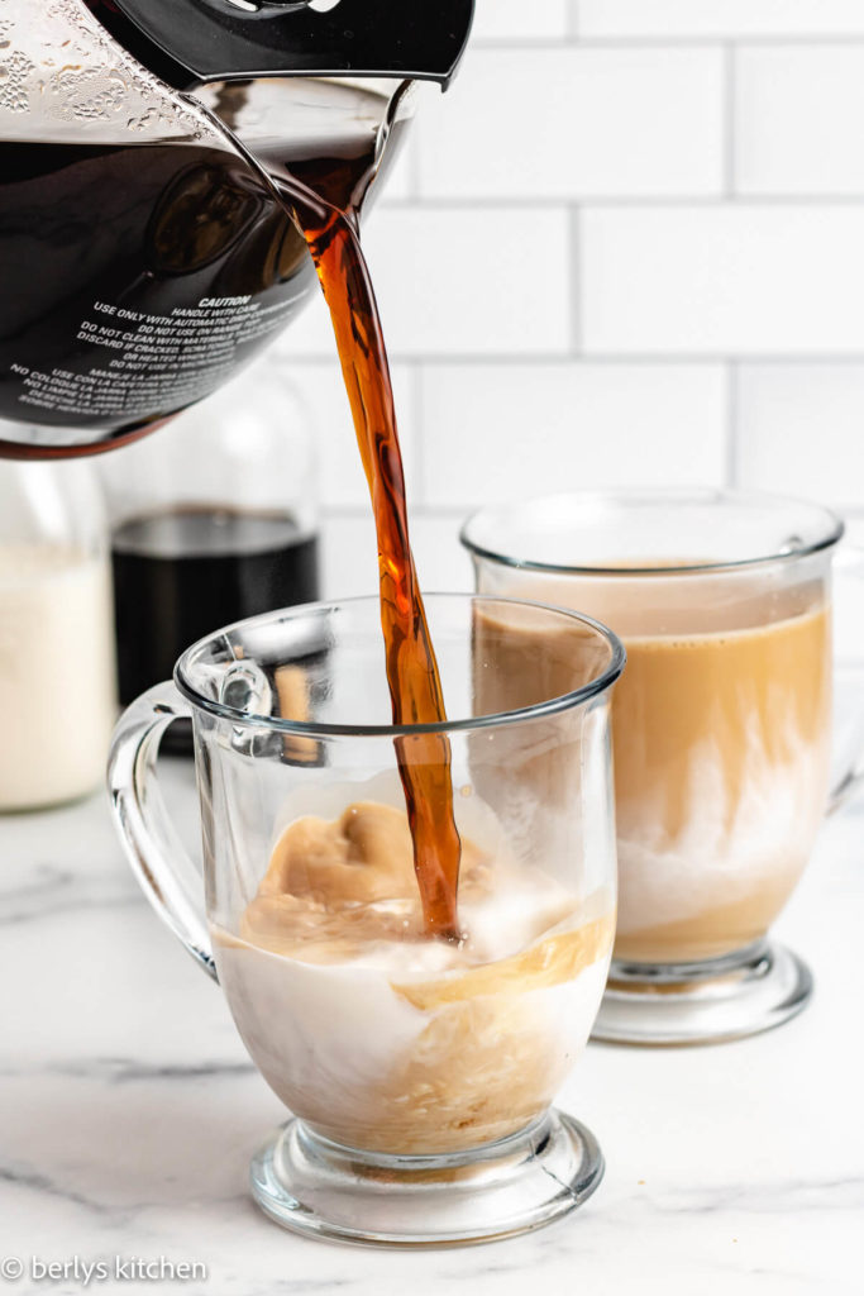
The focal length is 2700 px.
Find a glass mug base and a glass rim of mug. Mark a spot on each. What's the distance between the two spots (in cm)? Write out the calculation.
Glass mug base: pixel (426, 1186), depth ≈ 55.7 cm
Glass rim of mug: pixel (402, 732), depth ≈ 52.0 cm
Gap across the image ≈ 9.5 cm
Depth gap = 55.7 - 52.0 = 3.7 cm
Total distance = sqrt(gap across the image^2 + depth gap^2) = sqrt(9.5^2 + 3.7^2) = 10.2 cm
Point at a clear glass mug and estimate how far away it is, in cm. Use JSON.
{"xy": [347, 906], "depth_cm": 54.8}
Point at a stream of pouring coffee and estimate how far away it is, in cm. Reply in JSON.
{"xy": [382, 465], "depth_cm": 55.7}
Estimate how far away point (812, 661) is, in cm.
63.8
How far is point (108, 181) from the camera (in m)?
0.558
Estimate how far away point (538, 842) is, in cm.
54.8
